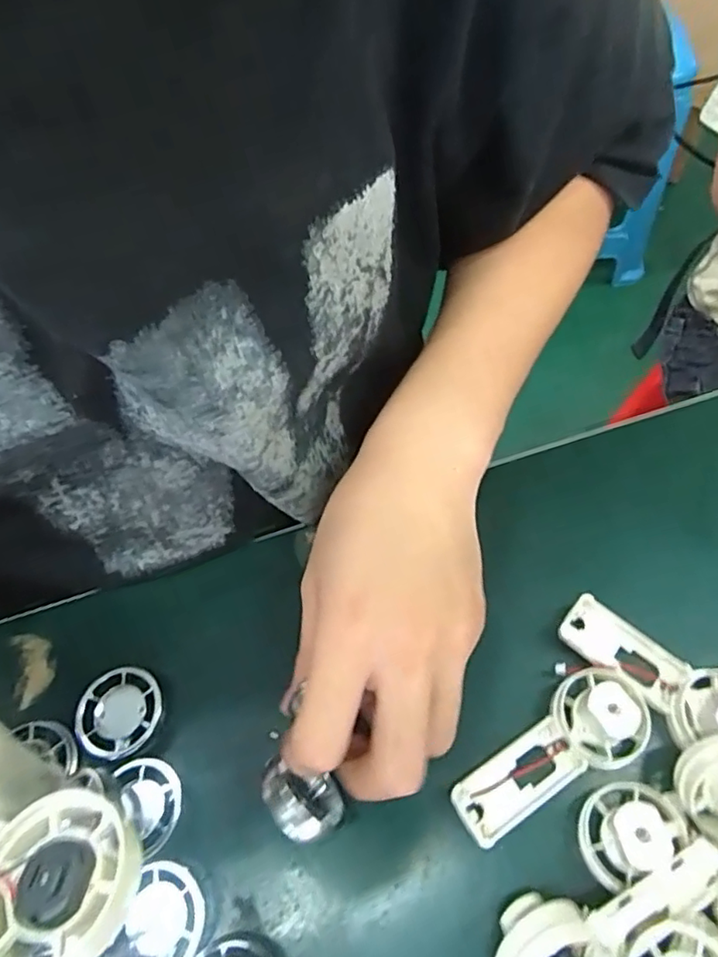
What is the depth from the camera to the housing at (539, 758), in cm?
24.2
